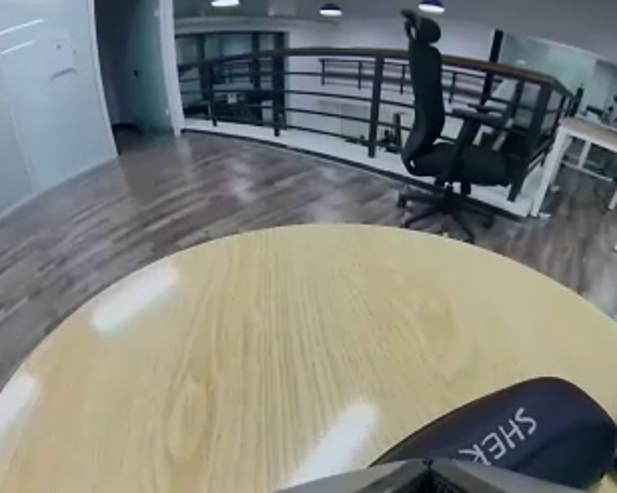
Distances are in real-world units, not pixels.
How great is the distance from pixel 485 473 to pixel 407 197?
2123 millimetres

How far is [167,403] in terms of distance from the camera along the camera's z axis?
182mm

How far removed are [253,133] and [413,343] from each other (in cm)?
399.7

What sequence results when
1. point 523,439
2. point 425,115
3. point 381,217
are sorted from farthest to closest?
point 381,217, point 425,115, point 523,439

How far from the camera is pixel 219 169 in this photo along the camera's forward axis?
3.011m

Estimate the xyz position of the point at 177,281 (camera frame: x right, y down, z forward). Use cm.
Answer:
(-12.0, 2.8, 28.8)

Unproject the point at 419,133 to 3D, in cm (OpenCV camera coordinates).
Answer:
(54.6, -62.1, 153.2)

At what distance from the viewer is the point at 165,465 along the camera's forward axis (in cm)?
14.8

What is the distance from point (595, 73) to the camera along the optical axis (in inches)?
120.50

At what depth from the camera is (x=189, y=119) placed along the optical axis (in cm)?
490.1

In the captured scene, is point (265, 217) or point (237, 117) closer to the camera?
point (265, 217)

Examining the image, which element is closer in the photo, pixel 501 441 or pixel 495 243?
pixel 501 441

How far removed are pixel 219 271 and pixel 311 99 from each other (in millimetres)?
3694

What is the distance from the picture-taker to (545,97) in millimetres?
1586

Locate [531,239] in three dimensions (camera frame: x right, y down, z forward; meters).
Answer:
(1.449, -0.111, 1.658)

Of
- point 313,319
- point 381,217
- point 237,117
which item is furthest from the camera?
point 237,117

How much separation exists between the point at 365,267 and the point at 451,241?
4.44 inches

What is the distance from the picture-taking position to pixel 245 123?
4.265 m

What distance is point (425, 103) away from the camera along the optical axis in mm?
1478

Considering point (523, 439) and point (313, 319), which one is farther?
point (313, 319)

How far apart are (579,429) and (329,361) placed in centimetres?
15.6

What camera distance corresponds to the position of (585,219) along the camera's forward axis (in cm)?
188.5

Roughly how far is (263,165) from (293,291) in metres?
2.859
